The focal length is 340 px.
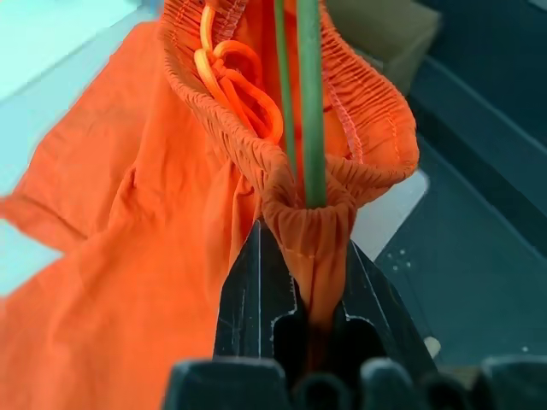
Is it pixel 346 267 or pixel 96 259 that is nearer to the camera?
pixel 346 267

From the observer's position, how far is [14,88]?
406 millimetres

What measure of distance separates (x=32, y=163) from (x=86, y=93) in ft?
0.33

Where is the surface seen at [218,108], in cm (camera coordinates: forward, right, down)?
(9.4, -1.4, -2.6)

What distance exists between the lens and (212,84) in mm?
115

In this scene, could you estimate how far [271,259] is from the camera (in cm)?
6.7

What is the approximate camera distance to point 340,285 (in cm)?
6.1

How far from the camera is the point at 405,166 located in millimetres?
108

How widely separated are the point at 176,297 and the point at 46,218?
0.469 ft

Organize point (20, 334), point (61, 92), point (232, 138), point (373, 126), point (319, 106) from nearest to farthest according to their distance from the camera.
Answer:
point (319, 106)
point (232, 138)
point (373, 126)
point (20, 334)
point (61, 92)

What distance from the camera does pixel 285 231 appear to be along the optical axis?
6.2 centimetres

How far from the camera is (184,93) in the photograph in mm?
108

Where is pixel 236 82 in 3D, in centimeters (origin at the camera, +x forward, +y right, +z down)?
(12.4, -1.1, -4.5)

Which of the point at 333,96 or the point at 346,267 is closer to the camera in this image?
the point at 346,267

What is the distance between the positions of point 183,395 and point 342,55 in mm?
129

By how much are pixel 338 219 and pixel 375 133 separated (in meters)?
0.08

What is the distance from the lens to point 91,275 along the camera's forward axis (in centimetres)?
24.2

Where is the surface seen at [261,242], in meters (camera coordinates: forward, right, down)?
(0.071, -0.001, 0.008)

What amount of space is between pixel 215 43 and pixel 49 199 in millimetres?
233

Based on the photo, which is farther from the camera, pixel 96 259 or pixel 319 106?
pixel 96 259

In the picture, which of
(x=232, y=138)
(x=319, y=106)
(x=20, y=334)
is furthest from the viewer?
(x=20, y=334)

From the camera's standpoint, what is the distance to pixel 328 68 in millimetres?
134
